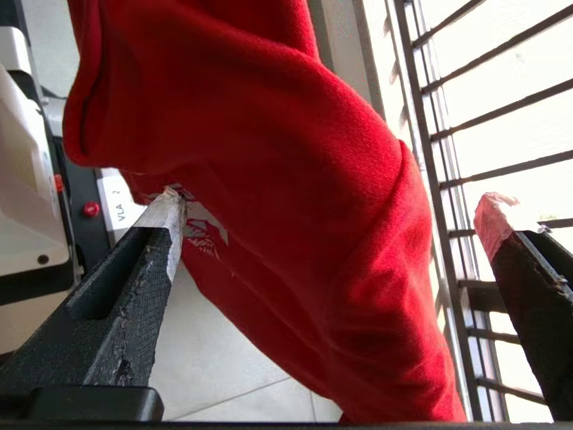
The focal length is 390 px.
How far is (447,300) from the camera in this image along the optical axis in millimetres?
997

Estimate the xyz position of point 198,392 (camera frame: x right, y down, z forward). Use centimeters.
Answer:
(-22.6, 46.0, 100.2)

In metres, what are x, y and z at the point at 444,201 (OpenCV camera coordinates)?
(0.424, -0.036, 1.015)

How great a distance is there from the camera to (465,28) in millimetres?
941

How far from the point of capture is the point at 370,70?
3.512 feet

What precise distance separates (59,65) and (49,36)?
0.080 metres

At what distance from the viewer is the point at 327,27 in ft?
4.114

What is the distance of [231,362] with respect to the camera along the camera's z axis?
1.046 metres

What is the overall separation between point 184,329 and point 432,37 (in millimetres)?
1026

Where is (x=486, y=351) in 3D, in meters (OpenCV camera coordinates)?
(0.509, 0.347, 0.952)

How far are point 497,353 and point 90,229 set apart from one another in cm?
98.8

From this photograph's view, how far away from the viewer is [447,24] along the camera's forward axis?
0.988 metres

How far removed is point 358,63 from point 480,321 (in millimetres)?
788

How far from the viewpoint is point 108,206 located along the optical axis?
0.753 m

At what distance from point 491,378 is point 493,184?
0.490m

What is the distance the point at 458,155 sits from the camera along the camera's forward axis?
100.6 centimetres

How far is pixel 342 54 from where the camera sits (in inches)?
47.07

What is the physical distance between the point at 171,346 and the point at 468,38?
1079mm
